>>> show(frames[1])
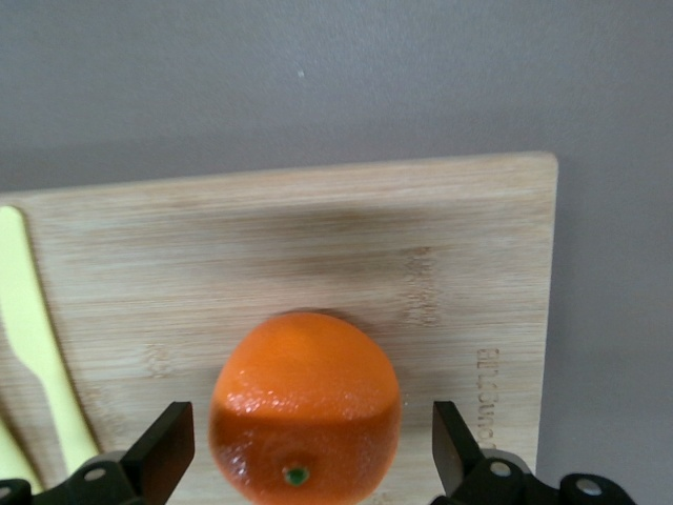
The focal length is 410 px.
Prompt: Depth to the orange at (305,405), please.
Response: 13.3 centimetres

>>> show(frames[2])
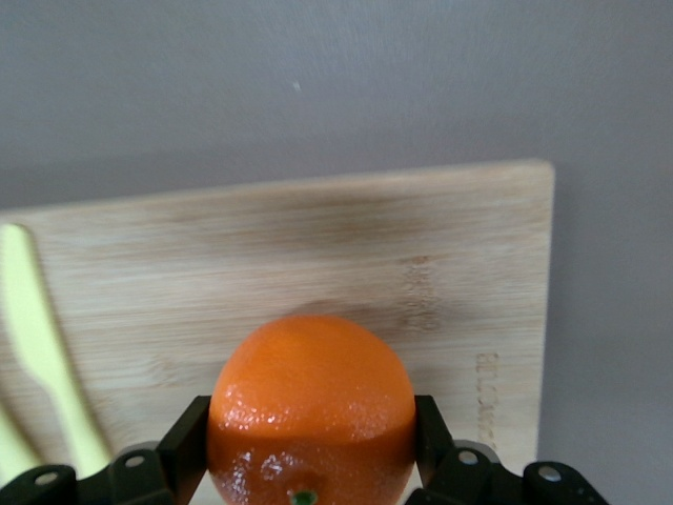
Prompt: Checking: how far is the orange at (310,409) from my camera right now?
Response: 12.3 centimetres

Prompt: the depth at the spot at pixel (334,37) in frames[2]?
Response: 16.1 centimetres

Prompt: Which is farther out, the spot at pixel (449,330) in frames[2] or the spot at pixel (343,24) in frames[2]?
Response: The spot at pixel (449,330) in frames[2]

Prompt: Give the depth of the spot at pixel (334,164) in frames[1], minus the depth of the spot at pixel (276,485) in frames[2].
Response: 5.6 centimetres

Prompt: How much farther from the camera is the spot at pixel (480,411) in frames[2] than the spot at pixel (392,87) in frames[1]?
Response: 3.2 centimetres

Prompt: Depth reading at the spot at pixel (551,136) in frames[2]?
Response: 17.0 centimetres

